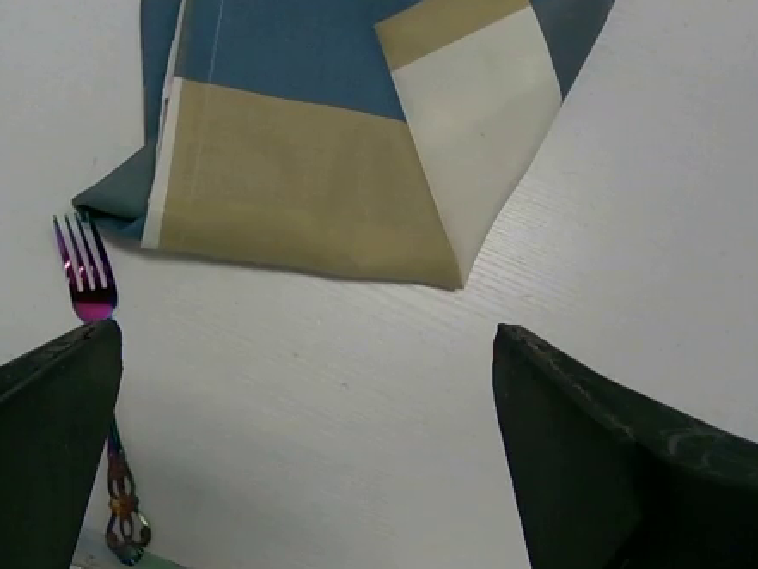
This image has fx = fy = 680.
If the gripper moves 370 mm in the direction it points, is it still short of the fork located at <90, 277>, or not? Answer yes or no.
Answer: no
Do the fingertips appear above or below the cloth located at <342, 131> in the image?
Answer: below
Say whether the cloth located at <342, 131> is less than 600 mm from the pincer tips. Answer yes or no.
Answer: yes
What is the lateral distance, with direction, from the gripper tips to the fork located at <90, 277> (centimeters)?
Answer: 13 cm to the left
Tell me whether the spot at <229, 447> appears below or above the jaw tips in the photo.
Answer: below
